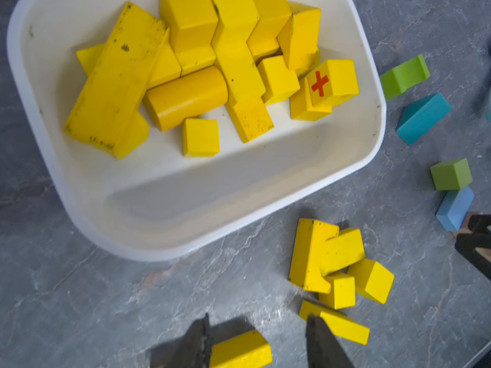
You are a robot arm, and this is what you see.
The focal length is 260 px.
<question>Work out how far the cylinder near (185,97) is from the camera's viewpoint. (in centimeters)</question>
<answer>approx. 20 cm</answer>
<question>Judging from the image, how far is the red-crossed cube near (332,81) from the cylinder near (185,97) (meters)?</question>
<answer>approx. 0.12 m</answer>
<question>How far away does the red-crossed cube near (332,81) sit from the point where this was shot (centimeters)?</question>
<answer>approx. 22 cm</answer>
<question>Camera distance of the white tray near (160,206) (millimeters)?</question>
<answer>approx. 212 mm</answer>
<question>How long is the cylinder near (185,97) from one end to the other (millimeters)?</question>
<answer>approx. 63 mm</answer>
